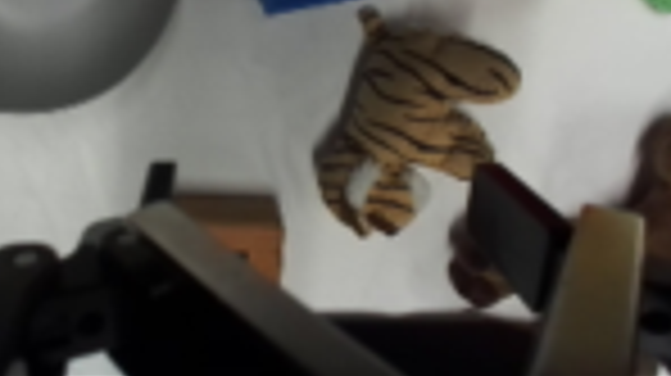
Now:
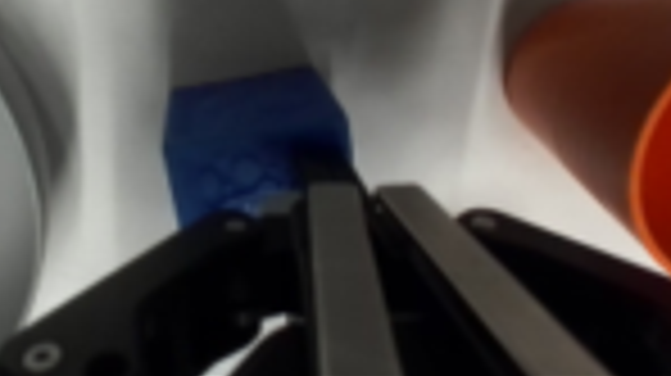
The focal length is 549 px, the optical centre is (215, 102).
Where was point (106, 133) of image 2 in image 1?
out of view
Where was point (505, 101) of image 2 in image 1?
out of view
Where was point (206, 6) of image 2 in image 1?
out of view
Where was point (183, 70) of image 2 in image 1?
out of view
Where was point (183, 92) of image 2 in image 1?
out of view
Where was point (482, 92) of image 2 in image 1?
out of view
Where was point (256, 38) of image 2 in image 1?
out of view
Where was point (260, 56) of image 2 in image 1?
out of view
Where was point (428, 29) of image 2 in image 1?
out of view
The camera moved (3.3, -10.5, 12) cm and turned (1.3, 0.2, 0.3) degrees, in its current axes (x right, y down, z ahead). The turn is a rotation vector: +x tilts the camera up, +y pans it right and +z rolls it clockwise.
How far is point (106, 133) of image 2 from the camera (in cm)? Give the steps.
Match in image 1: out of view, so can't triangulate
Depth ≈ 21.6 cm
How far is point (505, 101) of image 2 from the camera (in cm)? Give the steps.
Match in image 1: out of view, so can't triangulate
Depth ≈ 21.5 cm
